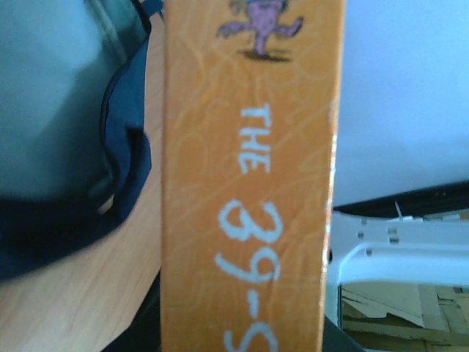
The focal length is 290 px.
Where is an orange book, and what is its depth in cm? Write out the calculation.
Pixel: (253, 65)
Opposite edges: (164, 174), (333, 177)
Span in the image = √((333 − 164)² + (177 − 174)²) = 169 px
Real span ≈ 2.7 cm
Depth = focal length × real span / span in the image = 290 × 2.7 / 169 = 4.6 cm
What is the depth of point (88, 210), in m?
0.246
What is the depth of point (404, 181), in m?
0.605
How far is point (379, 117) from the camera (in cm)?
50.4
